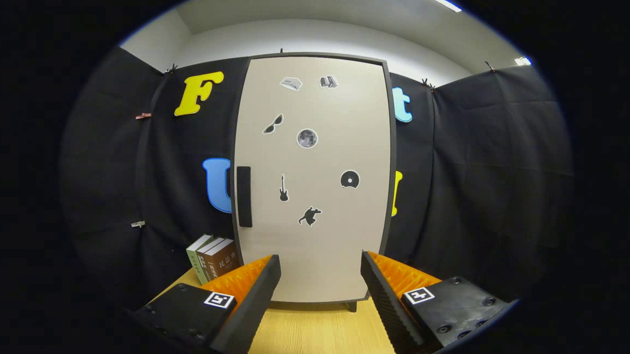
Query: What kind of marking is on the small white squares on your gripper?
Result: Black-and-white fiducial-style patterns
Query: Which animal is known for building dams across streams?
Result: The beaver
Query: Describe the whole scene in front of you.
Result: A pale cabinet-like panel with a dark frame and a black handle stands on a light wooden surface, with black-and-white stickers on its front. Black cloth hangs behind it with yellow and blue letters on it, and a few books stand to the left. My two gripper fingers, with orange parts and square markers, reach in from the bottom.
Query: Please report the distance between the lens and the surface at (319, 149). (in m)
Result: approximately 0.371 m
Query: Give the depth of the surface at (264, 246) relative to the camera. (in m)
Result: approximately 0.382 m
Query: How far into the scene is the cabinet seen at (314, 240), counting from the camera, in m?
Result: approximately 0.388 m
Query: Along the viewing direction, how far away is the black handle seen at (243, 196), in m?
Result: approximately 0.361 m
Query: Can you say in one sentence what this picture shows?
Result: It shows my gripper in front of a pale, sticker-covered door with a black handle, set against black cloth decorated with colourful letters.
